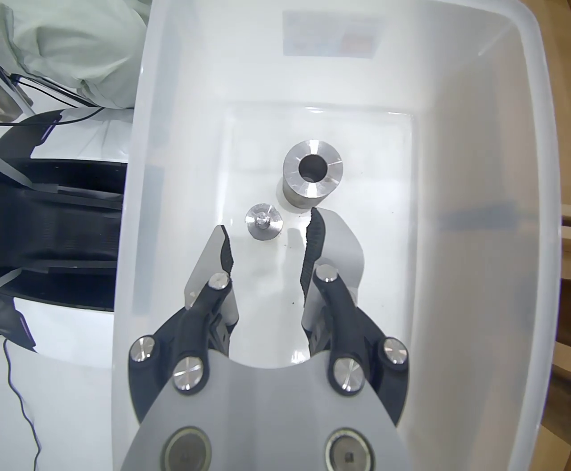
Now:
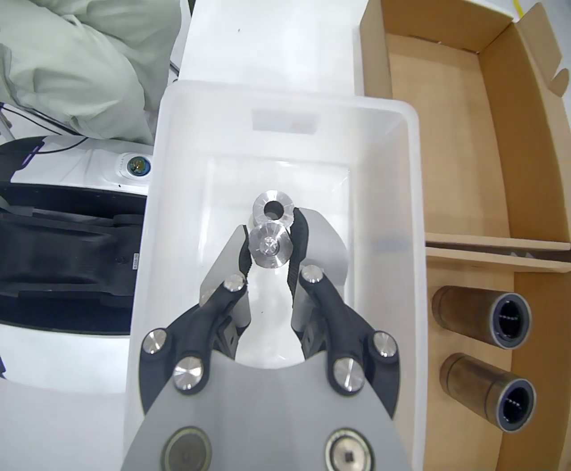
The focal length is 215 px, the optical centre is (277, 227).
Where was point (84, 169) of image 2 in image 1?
[101, 141]
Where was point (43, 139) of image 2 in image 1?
[60, 112]
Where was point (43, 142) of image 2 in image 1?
[60, 116]
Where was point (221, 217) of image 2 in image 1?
[244, 183]
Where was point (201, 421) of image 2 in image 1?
on the gripper
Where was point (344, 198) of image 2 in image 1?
[405, 157]
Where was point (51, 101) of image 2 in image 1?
[58, 65]
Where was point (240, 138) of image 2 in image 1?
[267, 71]
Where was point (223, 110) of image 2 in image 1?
[242, 20]
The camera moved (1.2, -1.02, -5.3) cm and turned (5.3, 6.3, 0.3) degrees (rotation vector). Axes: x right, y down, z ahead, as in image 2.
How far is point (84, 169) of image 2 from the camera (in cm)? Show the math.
In image 1: (101, 141)
Lens distortion: too large to triangulate
Depth by eye ≈ 46.4 cm
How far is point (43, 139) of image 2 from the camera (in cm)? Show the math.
In image 1: (60, 112)
Lens distortion: too large to triangulate
Depth by eye ≈ 48.4 cm
